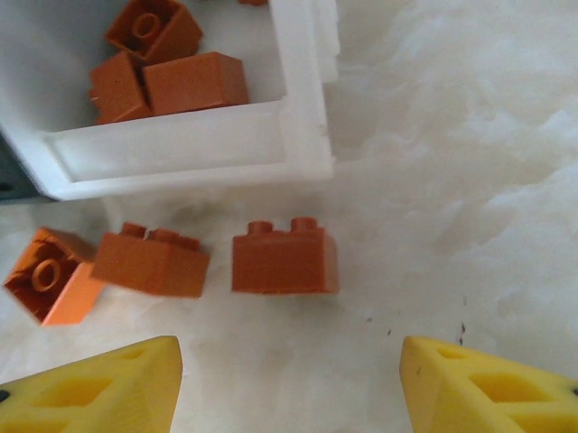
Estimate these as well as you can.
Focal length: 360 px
If the arms must not cross, with one working from the image's left and the other from its right, which object goes to the right arm, the orange-brown brick near (163, 263) or the orange-brown lego near (275, 262)? the orange-brown lego
If this photo were printed on thin paper and held up to a light, would the orange-brown brick near (163, 263) look to the right or left of the orange-brown lego near (275, 262) when seen from the front? left
